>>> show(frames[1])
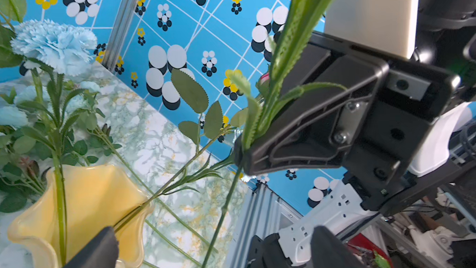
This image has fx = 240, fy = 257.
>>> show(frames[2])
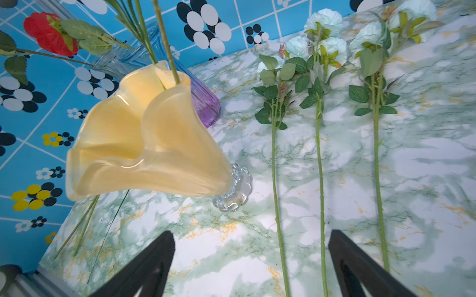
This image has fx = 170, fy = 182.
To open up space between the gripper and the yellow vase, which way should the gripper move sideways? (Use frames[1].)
right
